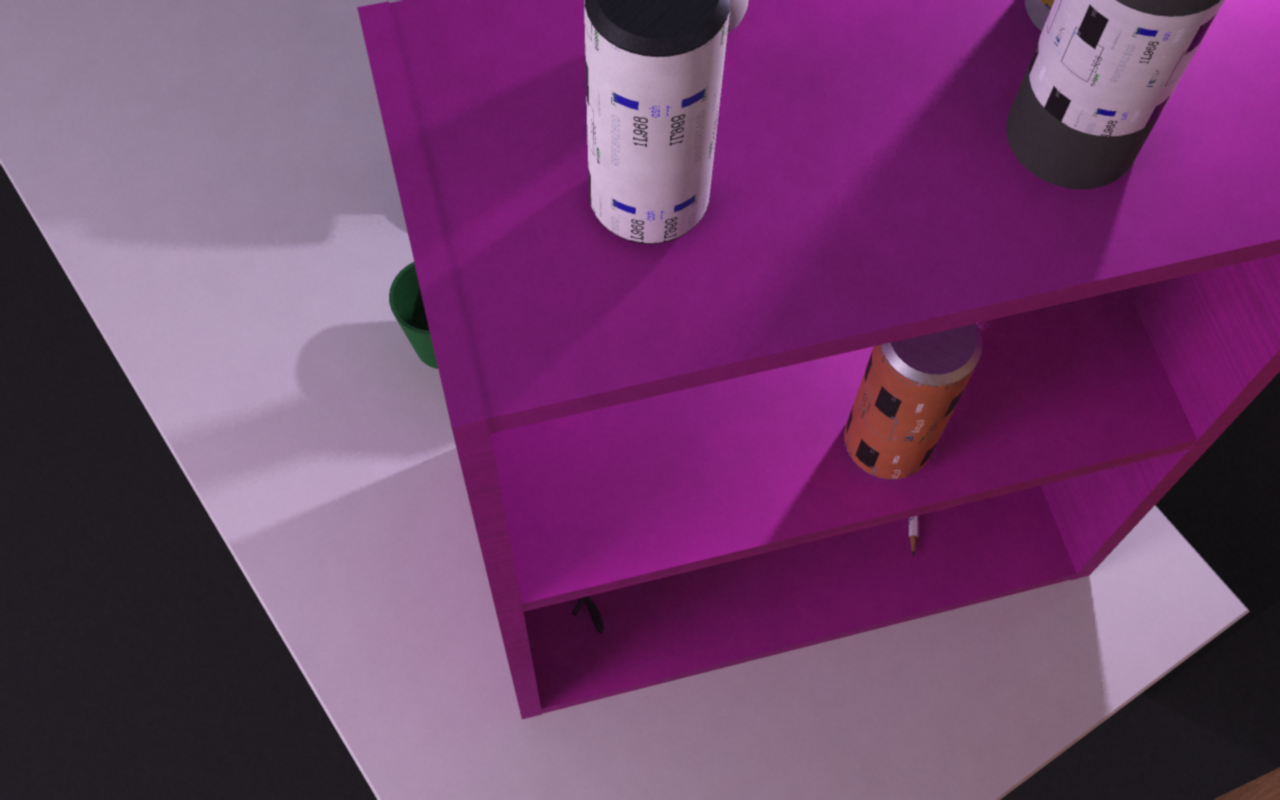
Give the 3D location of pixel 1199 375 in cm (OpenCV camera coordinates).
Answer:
(33.0, -1.4, 84.7)

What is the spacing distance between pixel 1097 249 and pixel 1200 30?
0.108 m

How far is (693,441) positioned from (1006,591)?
0.353 metres

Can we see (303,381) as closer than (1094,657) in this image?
No

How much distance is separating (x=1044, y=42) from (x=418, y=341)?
631mm

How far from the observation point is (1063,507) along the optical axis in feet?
3.569

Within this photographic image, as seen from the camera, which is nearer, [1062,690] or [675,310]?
[675,310]

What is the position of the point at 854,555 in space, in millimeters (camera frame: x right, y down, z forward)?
(163, 118, 1095)

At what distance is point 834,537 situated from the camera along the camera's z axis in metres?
1.101

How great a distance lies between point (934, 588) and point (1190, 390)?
0.945ft

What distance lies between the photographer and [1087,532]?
1055mm

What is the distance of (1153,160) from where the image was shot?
25.64 inches

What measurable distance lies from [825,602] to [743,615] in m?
0.063

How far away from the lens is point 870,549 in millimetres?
1097

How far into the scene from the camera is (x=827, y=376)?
34.67 inches

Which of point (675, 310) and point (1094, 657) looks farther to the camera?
point (1094, 657)

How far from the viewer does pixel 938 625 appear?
1088mm

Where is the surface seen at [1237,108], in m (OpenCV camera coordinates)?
(0.276, -0.135, 0.665)

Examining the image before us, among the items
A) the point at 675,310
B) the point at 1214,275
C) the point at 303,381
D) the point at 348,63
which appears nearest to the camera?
the point at 675,310

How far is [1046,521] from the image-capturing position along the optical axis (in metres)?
1.109

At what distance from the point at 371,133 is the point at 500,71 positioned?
637mm

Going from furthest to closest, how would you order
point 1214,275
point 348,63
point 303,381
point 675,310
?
point 348,63 → point 303,381 → point 1214,275 → point 675,310

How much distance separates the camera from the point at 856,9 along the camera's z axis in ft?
2.251
